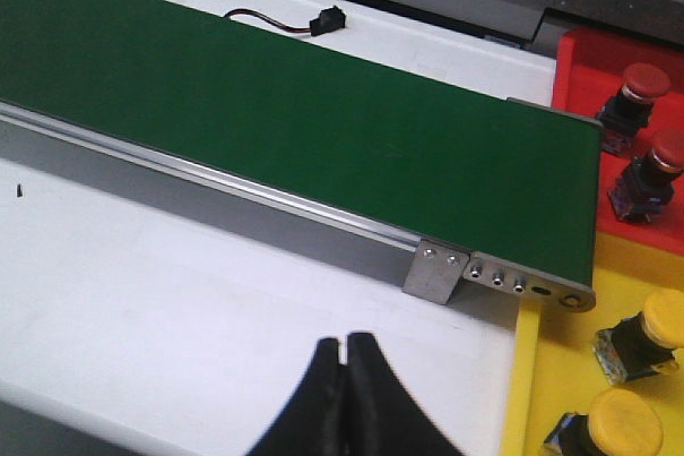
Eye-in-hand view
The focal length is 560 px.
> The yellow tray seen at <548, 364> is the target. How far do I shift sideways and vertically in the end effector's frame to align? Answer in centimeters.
right: 13.8 cm, then down: 15.3 cm
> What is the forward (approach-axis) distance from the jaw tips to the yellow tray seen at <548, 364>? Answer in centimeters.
23.1 cm
